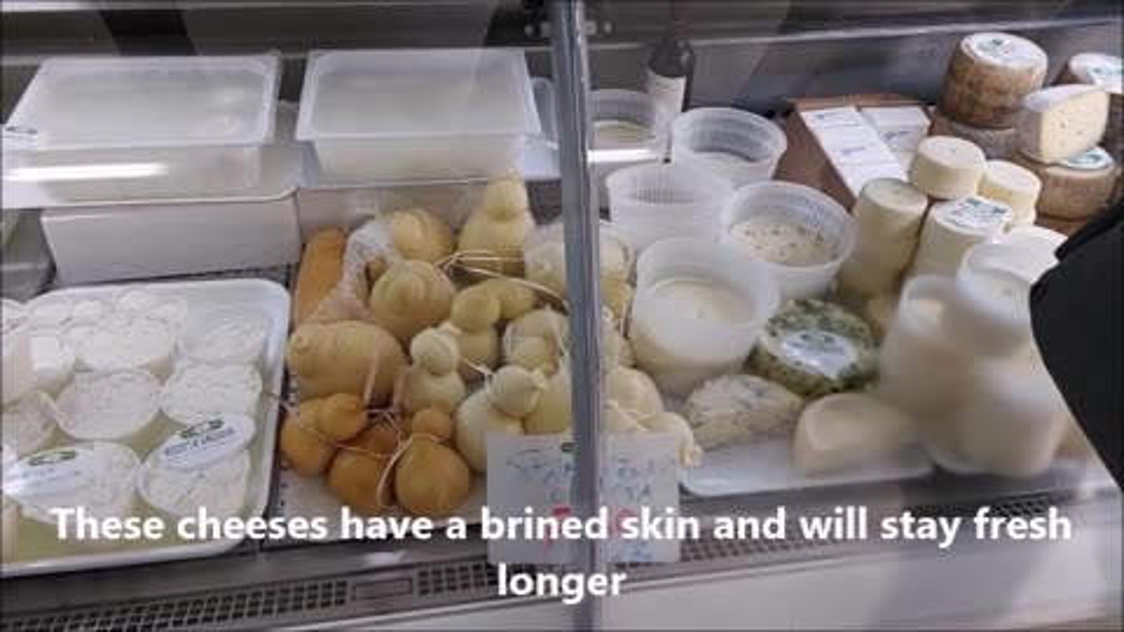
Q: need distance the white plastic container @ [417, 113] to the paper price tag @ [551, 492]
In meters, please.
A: 0.511 meters.
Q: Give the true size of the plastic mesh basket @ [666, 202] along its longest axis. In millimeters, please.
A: 137 millimeters.
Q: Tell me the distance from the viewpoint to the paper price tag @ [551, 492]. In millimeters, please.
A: 1676 millimeters.
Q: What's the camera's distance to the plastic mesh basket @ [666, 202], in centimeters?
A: 190.5 centimeters.
